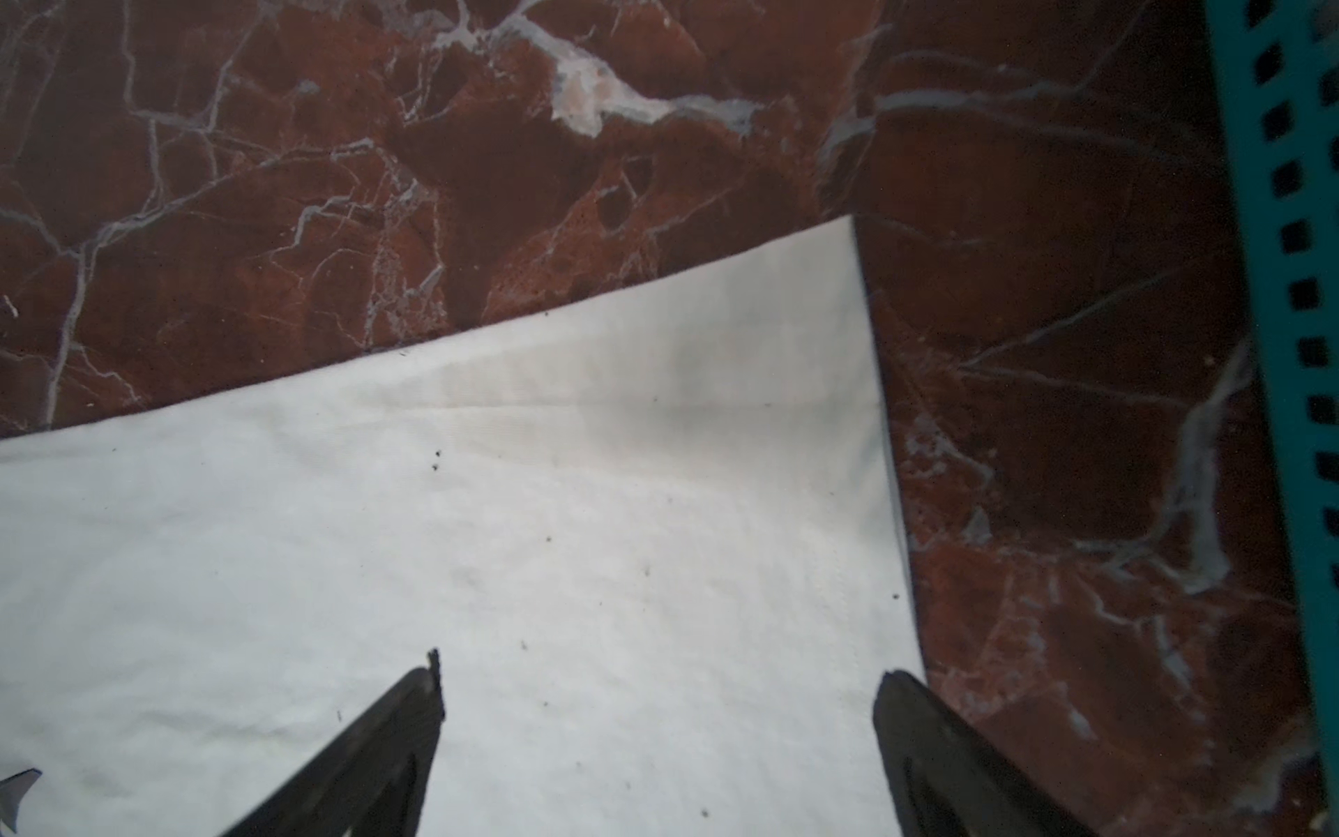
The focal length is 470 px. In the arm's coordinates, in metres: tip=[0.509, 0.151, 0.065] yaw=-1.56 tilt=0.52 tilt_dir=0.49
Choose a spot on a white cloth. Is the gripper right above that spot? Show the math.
White cloth: at (588, 495)
Where the gripper would land: (691, 597)
Gap right in the picture ≈ -0.033 m
Gap up in the picture ≈ 0.028 m
Picture right, in the arm's axes = (cos(yaw), sin(yaw)) = (cos(-1.56), sin(-1.56)) = (0.011, -1.000)
Picture up, in the arm's axes = (-sin(yaw), cos(yaw)) = (1.000, 0.011)
Move = gap right × picture right + gap up × picture up = -0.033 × (0.011, -1.000) + 0.028 × (1.000, 0.011) = (0.028, 0.033) m
New position = tip + move = (0.509, 0.151) + (0.028, 0.033) = (0.537, 0.184) m
Distance to move = √(0.028² + 0.033²) = 0.043 m
Lined up (within 0.02 m)? 0.043 ≥ 0.02, so no
